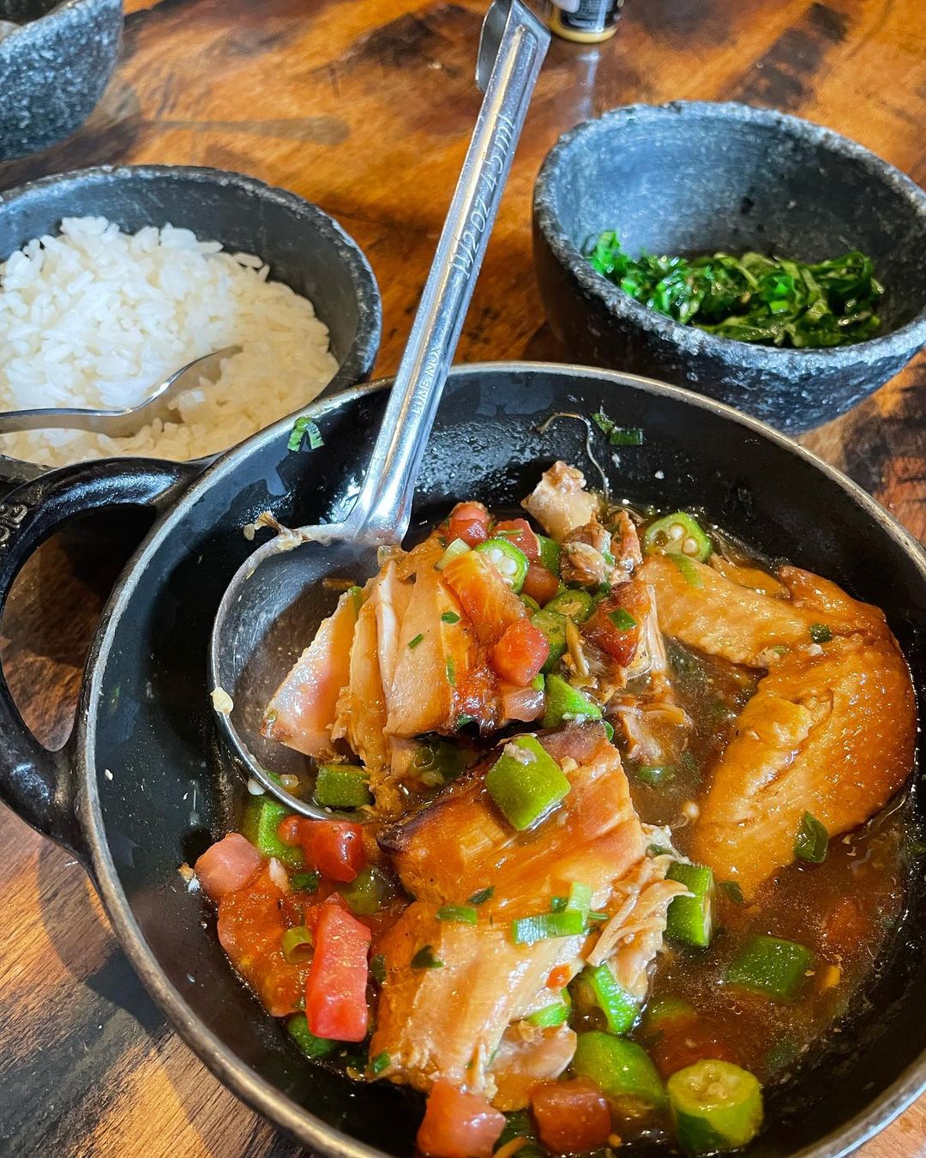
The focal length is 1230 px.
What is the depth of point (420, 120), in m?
0.587
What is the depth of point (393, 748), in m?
0.324
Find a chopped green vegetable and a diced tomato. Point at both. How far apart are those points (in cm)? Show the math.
Chopped green vegetable: at (753, 294), depth ≈ 46.2 cm
Diced tomato: at (338, 976), depth ≈ 28.8 cm
Offset across the image ≈ 24.2 cm
Depth offset = 46.2 - 28.8 = 17.4 cm
Distance = √(offset across the image² + depth offset²) = √(24.2² + 17.4²) = 29.8 cm
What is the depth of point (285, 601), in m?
0.353
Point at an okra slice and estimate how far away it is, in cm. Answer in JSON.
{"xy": [691, 908], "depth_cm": 30.4}
